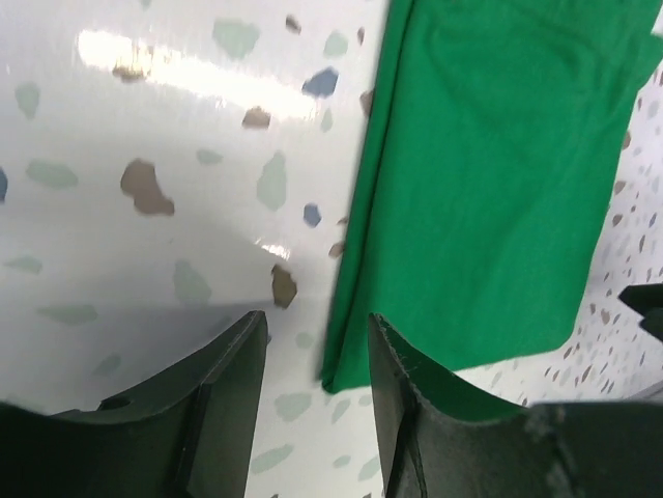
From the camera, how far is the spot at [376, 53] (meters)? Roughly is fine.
0.16 m.
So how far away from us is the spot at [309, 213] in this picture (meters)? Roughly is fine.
About 0.16 m from the camera.
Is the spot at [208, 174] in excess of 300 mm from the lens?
nope
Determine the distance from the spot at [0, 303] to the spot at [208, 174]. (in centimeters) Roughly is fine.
About 7 cm apart.
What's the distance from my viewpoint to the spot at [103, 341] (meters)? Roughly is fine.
The depth is 0.13 m.
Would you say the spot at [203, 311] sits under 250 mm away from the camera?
yep
